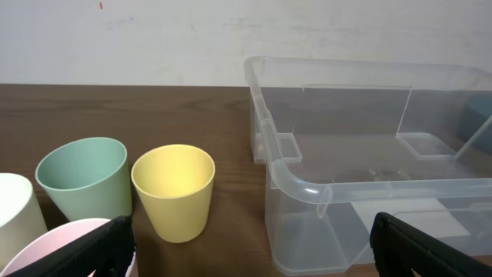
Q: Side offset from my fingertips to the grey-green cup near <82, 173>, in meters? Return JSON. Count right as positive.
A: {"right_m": -0.180}
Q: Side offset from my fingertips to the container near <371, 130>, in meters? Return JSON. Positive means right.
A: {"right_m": 0.228}
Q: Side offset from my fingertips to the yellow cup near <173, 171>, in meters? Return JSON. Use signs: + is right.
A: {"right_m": -0.081}
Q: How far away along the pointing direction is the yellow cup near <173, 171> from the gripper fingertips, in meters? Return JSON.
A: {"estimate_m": 0.159}
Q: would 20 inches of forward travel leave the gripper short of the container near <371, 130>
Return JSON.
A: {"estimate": false}
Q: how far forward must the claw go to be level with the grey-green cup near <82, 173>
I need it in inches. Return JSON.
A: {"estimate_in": 6.1}
